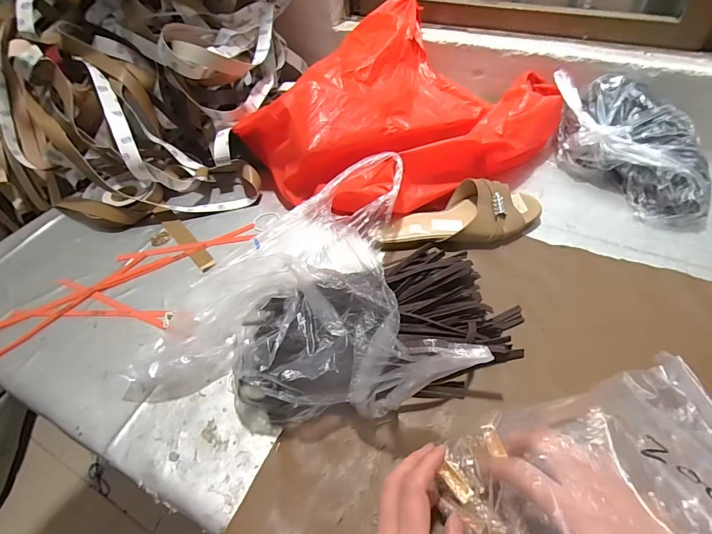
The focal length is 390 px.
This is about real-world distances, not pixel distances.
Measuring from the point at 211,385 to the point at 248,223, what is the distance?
25.4 cm

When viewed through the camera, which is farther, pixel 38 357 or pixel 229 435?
pixel 38 357

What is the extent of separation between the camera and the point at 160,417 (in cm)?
38.5

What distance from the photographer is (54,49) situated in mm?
591

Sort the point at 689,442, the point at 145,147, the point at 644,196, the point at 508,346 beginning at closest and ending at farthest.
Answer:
the point at 689,442 → the point at 508,346 → the point at 644,196 → the point at 145,147

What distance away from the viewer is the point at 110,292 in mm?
491

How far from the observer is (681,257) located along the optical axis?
0.493 metres

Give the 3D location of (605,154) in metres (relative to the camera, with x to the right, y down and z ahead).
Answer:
(0.364, -0.165, 0.568)

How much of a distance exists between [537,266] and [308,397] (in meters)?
0.330

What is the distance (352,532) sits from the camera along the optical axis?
313mm

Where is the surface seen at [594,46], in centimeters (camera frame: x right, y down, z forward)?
(41.0, -37.9, 66.9)

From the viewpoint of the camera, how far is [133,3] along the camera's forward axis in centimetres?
66.4

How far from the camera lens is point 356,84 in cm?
61.4

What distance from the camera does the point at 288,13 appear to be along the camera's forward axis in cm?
80.4

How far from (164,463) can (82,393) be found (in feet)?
0.438

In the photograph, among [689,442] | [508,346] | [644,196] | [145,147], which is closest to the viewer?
[689,442]

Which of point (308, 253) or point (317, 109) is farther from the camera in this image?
point (317, 109)

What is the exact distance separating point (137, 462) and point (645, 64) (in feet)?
2.888

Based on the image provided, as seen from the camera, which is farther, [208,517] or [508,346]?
[508,346]

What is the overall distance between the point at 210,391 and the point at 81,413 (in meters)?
0.130

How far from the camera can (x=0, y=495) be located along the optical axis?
96.5cm

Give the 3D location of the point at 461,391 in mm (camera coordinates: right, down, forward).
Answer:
(105, 123, 386)

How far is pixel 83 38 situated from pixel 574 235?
31.14 inches
